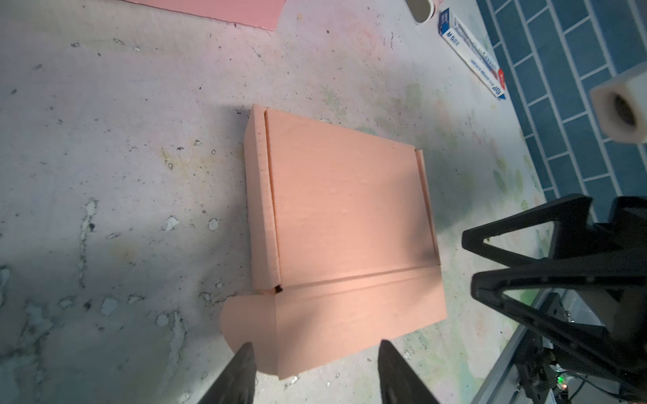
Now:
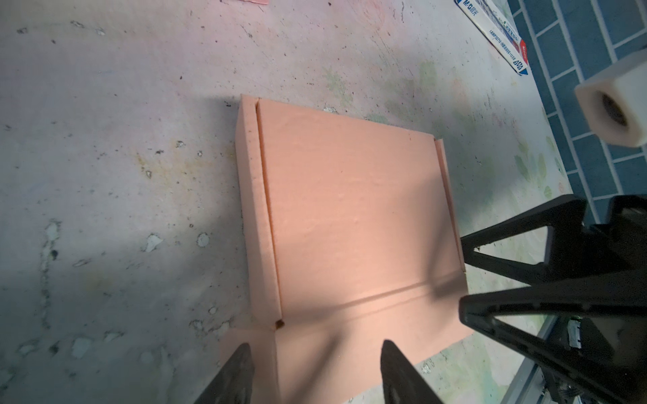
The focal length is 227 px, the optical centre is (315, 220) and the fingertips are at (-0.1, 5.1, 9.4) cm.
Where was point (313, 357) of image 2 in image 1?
[305, 321]
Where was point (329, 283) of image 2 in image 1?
[320, 261]
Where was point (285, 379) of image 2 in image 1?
[281, 336]
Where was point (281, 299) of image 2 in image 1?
[280, 269]
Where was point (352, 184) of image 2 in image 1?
[341, 182]
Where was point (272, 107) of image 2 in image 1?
[278, 115]
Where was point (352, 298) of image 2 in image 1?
[339, 275]
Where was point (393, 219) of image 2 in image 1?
[376, 214]
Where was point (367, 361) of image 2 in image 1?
[350, 330]
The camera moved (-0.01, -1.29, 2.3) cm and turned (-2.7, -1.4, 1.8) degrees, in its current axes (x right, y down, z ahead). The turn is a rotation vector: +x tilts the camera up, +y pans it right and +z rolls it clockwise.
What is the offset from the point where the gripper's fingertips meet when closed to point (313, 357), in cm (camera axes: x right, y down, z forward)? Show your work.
Match in image 1: (305, 321)
Lens distortion: small
Without the rotation = (305, 321) rotated by (2.7, 1.4, -1.8) degrees = (314, 309)
Parallax in y = 309 - 357 = -48 px
Pixels from centre = 309 - 220 = 89 px
Depth = (focal length × move down - pixels from centre × move ahead) / parallax = (227 × (-1.29) - 89 × 2.3) / (-48) = (-292.83 - 204.7) / (-48) = -497.53 / (-48) = 10.4 cm
Right of the camera ≈ 0.0 cm
Down from the camera ≈ 5.9 cm
From the fingertips = (right, down, depth) - fingertips = (0.0, 5.9, 10.4) - (-0.1, 5.1, 9.4) = (0.1, 0.8, 1.0) cm
Between the fingers? maybe
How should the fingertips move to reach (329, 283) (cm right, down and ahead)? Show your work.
Match in image 1: (320, 261)
Lens distortion: small
Without the rotation = (320, 261) rotated by (2.7, 1.4, -1.8) degrees = (327, 250)
Parallax in y = 250 - 283 = -33 px
Pixels from centre = 250 - 220 = 30 px
Depth = (focal length × move down - pixels from centre × move ahead) / parallax = (227 × (-1.29) - 30 × 2.3) / (-33) = (-292.83 - 69) / (-33) = -361.83 / (-33) = 11.0 cm
Right of the camera ≈ 0.7 cm
Down from the camera ≈ 2.8 cm
From the fingertips = (right, down, depth) - fingertips = (0.7, 2.8, 11.0) - (-0.1, 5.1, 9.4) = (0.8, -2.3, 1.6) cm
Between the fingers? no
